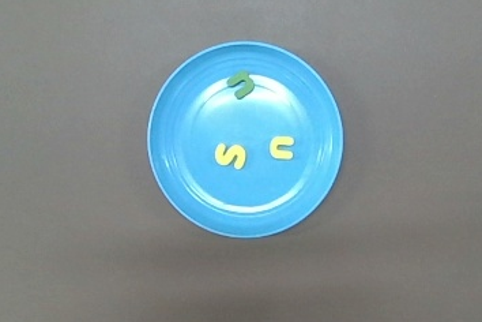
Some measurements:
* **distance camera to the blue plate at x=189, y=176:** 0.555 m
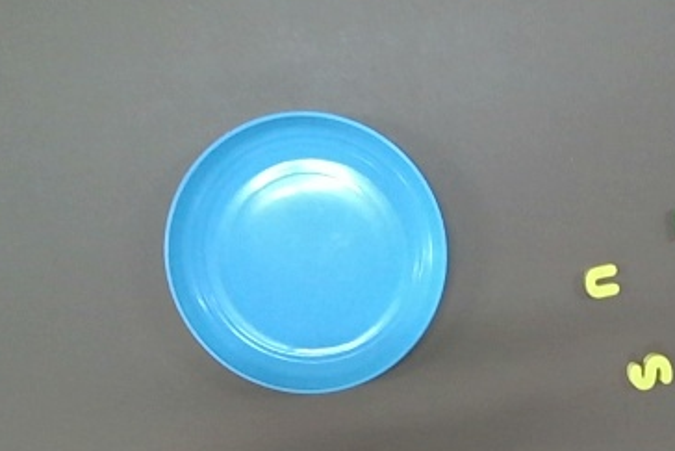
* **distance camera to the empty blue plate at x=308, y=253:** 0.521 m
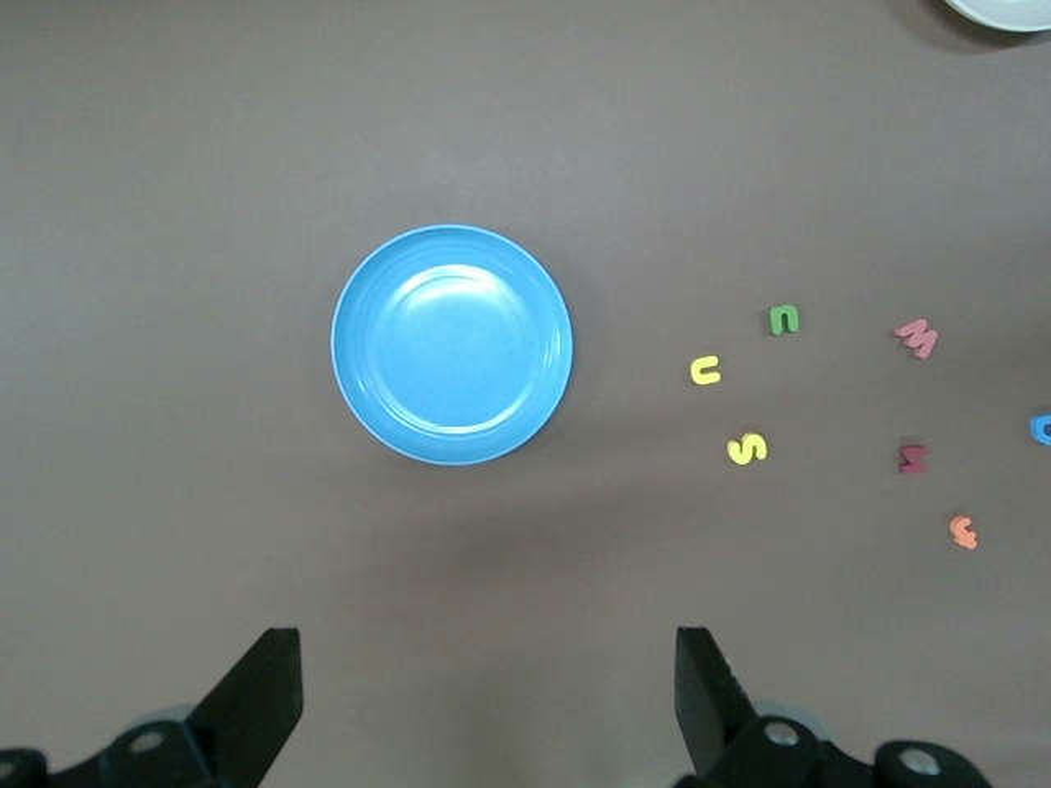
* **distance camera to the blue plate at x=450, y=343:** 0.539 m
